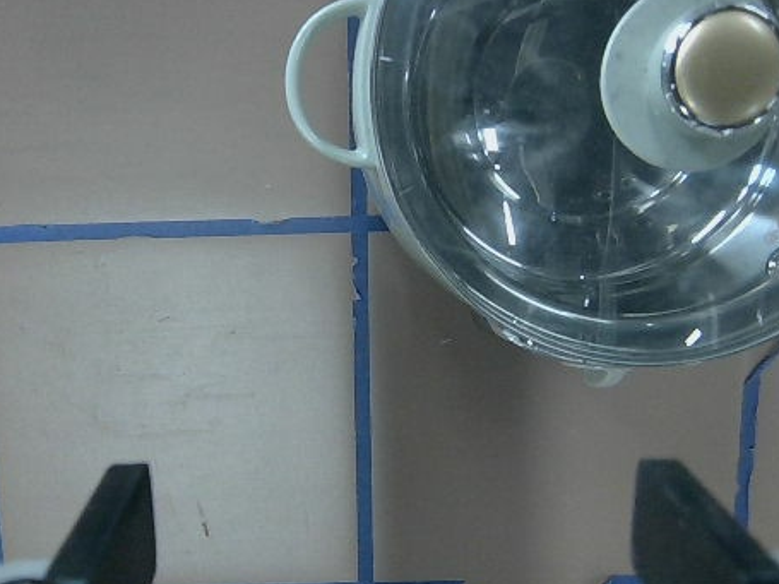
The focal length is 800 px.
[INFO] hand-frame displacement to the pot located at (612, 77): Right by 3.4 in, up by 3.4 in, forward by 6.3 in
